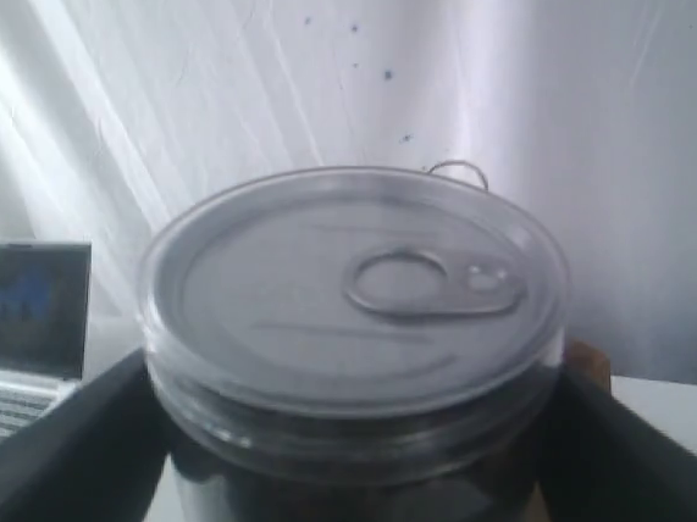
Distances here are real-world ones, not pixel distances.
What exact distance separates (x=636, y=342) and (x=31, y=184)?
3.490 feet

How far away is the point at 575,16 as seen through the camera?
0.548 meters

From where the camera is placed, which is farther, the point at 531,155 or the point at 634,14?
the point at 531,155

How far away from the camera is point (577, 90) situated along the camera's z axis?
23.23 inches

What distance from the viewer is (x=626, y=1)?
1.715ft

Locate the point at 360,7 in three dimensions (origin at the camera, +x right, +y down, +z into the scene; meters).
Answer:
(0.013, -0.276, 0.647)

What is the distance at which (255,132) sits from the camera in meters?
0.827

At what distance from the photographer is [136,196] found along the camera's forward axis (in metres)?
1.037

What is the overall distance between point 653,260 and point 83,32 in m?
0.792

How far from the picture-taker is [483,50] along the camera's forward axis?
0.614 meters

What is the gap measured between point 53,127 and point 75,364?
1.287 feet

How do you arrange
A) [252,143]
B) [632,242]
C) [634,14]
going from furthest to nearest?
[252,143]
[632,242]
[634,14]

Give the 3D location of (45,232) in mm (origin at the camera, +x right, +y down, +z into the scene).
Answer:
(-626, -60, 1261)

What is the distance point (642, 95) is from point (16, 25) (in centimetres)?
85.3

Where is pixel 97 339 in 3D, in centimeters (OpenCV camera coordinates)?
(-45.5, 14.2, 110.9)

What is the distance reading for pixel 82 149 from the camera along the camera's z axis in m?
1.012

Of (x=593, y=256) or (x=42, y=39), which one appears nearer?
(x=593, y=256)

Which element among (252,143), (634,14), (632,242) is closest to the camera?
(634,14)

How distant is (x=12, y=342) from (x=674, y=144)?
0.931 meters

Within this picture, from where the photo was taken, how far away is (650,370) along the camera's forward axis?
0.732 metres

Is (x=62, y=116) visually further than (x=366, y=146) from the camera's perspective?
Yes

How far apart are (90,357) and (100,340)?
60 mm

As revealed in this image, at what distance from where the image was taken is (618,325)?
0.724m
